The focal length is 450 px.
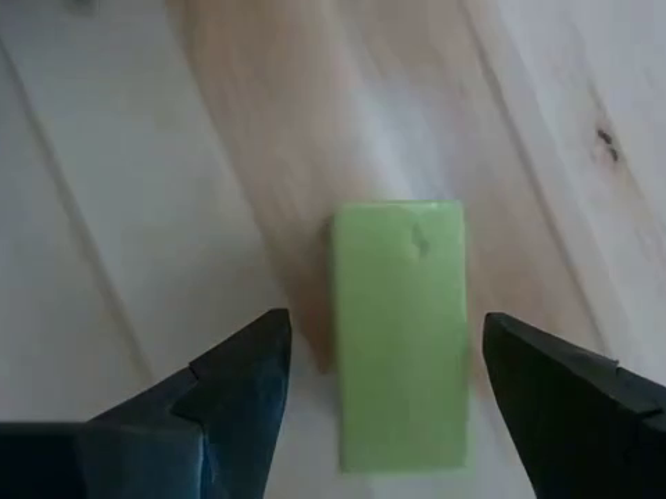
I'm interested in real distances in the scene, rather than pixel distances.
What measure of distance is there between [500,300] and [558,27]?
0.080 m

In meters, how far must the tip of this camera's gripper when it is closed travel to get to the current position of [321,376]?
0.032

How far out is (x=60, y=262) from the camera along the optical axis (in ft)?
0.430

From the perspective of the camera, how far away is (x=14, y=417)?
132mm

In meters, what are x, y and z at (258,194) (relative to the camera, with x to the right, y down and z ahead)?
(-0.021, -0.016, 0.129)

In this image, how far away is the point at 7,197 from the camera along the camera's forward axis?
0.131 m

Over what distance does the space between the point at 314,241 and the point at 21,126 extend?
9.0 centimetres

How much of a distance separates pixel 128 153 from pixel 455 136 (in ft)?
0.307

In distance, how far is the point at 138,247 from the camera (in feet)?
0.427

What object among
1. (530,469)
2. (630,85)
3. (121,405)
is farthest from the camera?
(630,85)

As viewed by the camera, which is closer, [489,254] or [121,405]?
[121,405]

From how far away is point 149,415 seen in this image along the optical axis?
2.31 inches

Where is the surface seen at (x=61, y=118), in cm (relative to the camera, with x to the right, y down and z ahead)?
(-7.7, -3.7, 13.0)

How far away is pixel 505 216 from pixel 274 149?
2.72 inches

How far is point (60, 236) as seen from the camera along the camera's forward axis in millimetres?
131

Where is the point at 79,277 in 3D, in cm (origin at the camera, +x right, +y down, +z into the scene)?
(-7.3, 0.8, 13.1)

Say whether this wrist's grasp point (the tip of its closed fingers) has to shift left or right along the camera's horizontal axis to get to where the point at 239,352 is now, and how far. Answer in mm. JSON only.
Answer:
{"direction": "left", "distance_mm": 31}

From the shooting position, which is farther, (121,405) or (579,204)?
(579,204)

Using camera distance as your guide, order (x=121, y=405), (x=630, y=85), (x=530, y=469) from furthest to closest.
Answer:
(x=630, y=85), (x=530, y=469), (x=121, y=405)

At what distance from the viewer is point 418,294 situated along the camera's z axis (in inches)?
3.84

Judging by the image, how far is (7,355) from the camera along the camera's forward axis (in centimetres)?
13.2

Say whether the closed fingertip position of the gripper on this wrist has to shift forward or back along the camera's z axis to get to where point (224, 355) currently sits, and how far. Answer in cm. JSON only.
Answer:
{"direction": "back", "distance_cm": 3.0}

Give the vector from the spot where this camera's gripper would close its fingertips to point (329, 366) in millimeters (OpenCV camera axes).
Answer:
(-15, 14, 21)

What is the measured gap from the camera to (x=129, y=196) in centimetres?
13.0

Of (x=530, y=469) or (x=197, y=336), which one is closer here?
(x=530, y=469)

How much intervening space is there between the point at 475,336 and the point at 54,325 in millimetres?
122
